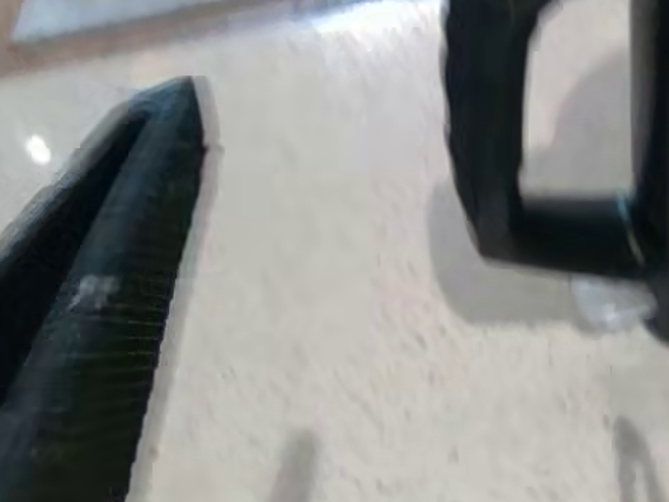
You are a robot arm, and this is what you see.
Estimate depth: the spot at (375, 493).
34.2 cm.

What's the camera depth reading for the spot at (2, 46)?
202.4 cm.

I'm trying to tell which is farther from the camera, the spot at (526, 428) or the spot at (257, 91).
The spot at (257, 91).

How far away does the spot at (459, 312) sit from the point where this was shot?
37.0 cm.

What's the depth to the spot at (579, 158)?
39.1 cm.

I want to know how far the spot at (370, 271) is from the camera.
39.2 cm.

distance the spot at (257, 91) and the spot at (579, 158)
16.1 cm.

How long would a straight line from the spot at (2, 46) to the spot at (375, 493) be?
188.0 cm.

